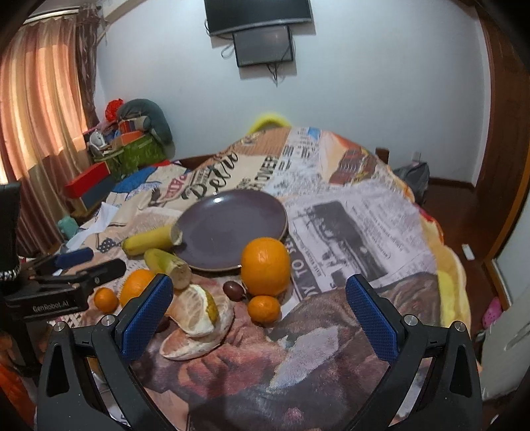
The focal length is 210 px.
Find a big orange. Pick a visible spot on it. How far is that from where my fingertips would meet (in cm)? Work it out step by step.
Where the fingertips would meet: pixel (260, 276), depth ≈ 12.9 cm
Big orange: pixel (265, 262), depth ≈ 20.0 cm
Ahead = object depth − fingertip depth = 20.0 − 12.9 = 7.1 cm
Right of the fingertips ≈ 0.6 cm
Down from the fingertips ≈ 0.5 cm
Straight-line distance = √(ahead² + right² + down²) = √(7.1² + 0.6² + 0.5²) = 7.1 cm
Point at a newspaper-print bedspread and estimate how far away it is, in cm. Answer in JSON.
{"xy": [308, 371], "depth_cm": 14.5}
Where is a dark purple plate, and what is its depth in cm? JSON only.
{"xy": [218, 226], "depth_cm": 34.6}
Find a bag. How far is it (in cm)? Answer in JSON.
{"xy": [414, 174], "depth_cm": 110.7}
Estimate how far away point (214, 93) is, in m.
1.33
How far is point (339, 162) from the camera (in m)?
0.53
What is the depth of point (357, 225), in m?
0.31
